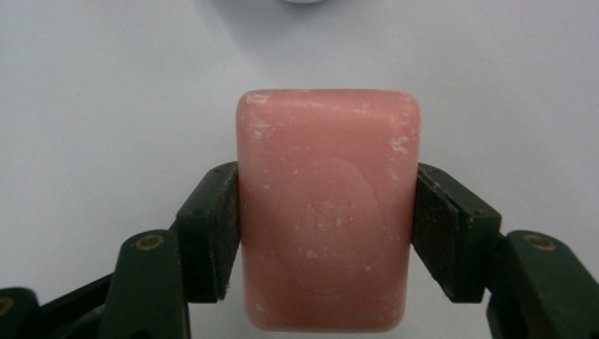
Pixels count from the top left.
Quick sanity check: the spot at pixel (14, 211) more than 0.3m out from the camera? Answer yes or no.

No

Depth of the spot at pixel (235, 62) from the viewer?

The spot at pixel (235, 62) sits about 0.171m away.

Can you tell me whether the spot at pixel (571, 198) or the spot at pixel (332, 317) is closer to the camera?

Looks like the spot at pixel (332, 317).

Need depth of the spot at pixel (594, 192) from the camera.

I'd say 0.153m.

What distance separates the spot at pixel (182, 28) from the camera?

I'd say 0.176m.

